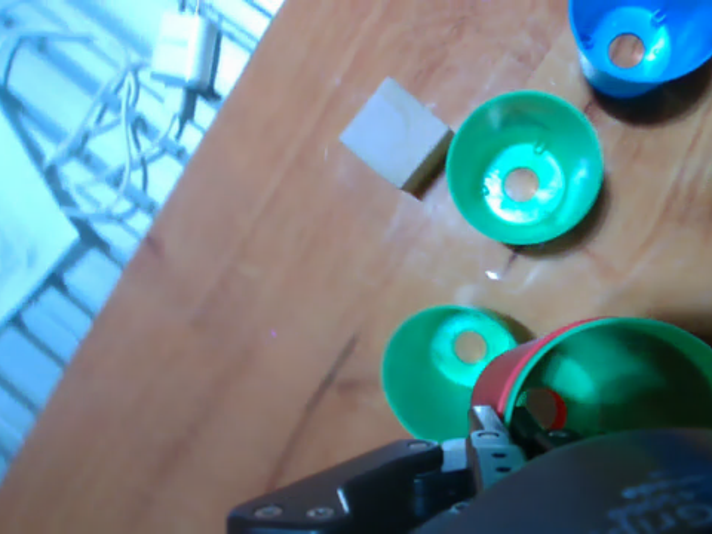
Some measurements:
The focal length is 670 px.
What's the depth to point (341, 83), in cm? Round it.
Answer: 45 centimeters
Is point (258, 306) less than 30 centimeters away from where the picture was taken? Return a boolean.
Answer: false
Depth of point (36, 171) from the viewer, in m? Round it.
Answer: 0.50 meters
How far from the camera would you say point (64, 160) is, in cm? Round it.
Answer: 51 centimeters
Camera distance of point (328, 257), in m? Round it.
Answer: 0.46 meters
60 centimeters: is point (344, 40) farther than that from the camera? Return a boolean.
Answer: false
